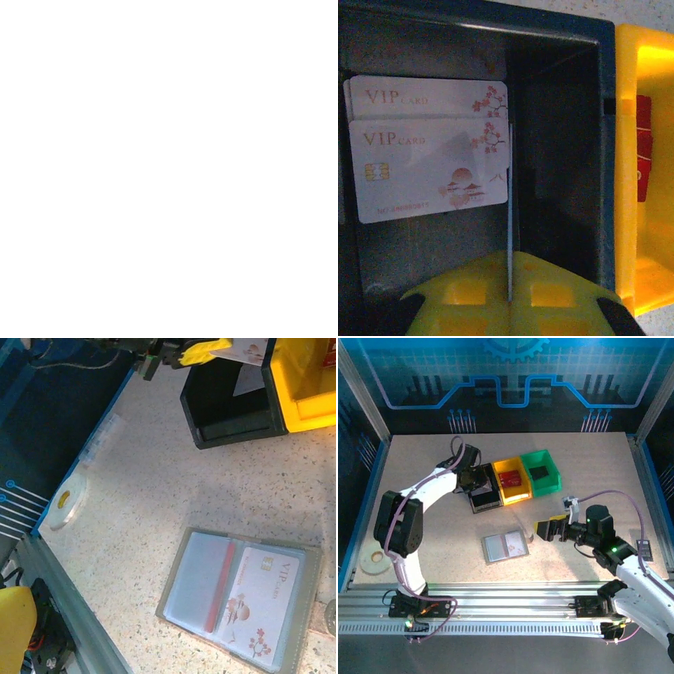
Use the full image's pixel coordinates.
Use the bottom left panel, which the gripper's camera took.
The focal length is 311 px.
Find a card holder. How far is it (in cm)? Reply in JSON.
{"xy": [194, 583], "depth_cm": 31.3}
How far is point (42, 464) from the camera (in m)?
0.733
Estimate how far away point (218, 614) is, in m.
0.279
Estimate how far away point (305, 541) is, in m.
0.267
